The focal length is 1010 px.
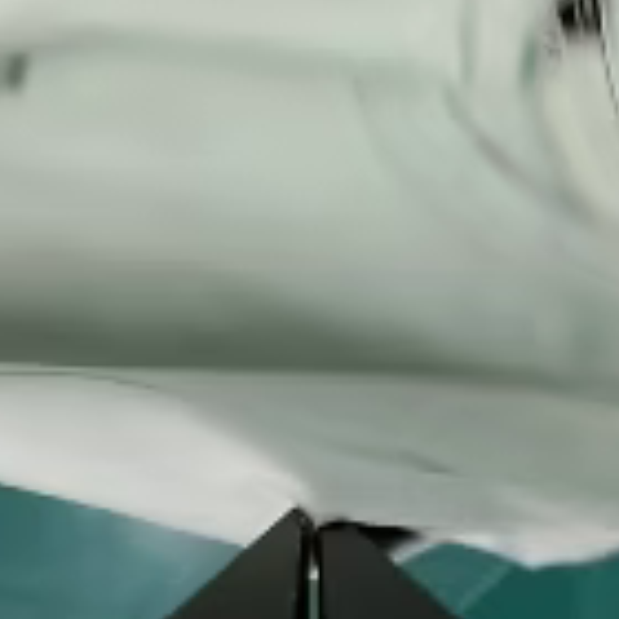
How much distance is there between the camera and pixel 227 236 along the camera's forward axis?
31.4 centimetres

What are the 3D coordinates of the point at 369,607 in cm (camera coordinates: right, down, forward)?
(0.8, 3.8, 12.7)

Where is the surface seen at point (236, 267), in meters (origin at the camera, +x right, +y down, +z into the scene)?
(-0.023, -0.013, 0.313)

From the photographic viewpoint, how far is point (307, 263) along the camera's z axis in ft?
1.027

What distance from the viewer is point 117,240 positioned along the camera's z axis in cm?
31.4

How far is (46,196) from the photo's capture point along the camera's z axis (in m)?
0.314

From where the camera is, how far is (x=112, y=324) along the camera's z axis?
1.025ft

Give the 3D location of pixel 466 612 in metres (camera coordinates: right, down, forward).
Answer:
(0.053, 0.102, 0.336)

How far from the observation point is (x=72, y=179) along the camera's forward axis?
31.5cm

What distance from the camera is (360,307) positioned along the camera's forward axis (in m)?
0.313

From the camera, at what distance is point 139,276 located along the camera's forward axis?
0.313m

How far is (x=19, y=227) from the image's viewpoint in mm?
313
